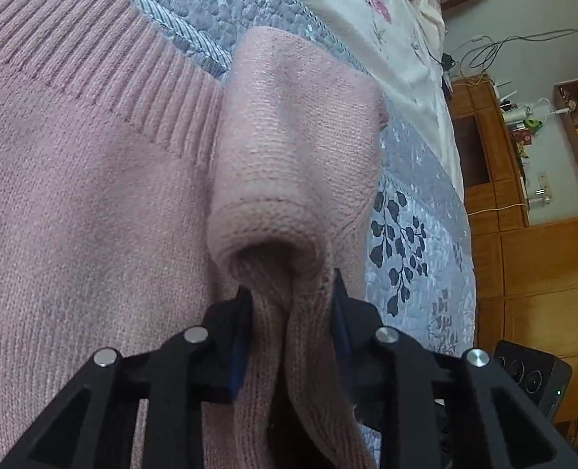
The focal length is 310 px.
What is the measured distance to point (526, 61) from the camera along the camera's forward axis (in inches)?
56.88

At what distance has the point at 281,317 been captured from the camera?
0.357 feet

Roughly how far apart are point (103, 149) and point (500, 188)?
76.80 inches

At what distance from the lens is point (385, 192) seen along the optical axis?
0.369 m

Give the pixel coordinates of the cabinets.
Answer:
(561, 276)

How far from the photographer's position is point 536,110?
1.715 meters

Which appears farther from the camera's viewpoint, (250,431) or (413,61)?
(413,61)

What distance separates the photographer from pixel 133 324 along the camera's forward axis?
0.365 feet

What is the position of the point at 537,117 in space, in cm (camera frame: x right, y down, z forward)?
(207.2, -90.5, 174.8)

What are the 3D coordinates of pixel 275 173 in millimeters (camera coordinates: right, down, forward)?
(-4, -20, 96)

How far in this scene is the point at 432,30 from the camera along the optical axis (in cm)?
92.6

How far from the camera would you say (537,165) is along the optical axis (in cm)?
179.1

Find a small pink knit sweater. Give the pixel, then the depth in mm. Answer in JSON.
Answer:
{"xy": [42, 227], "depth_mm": 89}

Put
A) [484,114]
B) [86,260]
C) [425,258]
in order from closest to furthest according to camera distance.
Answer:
[86,260] < [425,258] < [484,114]

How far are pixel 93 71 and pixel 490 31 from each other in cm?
228.3

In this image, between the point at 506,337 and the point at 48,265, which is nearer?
the point at 48,265

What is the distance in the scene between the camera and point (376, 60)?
414mm

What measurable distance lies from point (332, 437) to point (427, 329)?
1.135 feet

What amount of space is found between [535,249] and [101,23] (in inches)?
73.77
